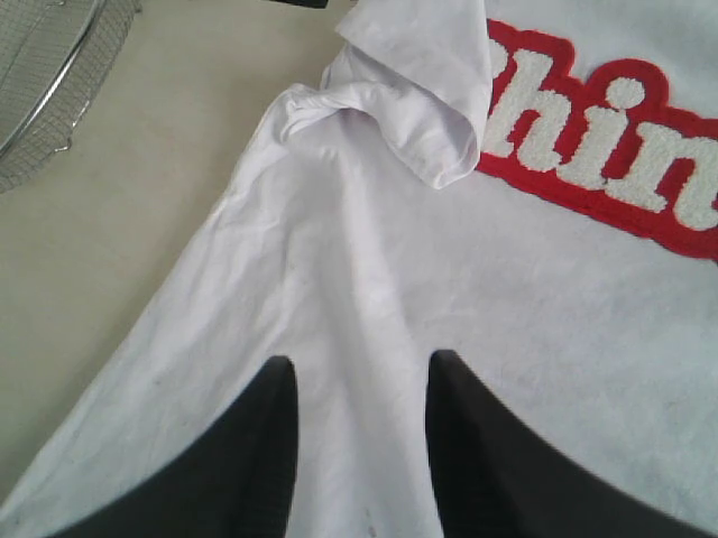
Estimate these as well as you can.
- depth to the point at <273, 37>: 399 mm
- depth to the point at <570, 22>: 310 mm
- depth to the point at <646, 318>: 252 mm
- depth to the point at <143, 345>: 338 mm
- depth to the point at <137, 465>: 316 mm
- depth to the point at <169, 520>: 62 mm
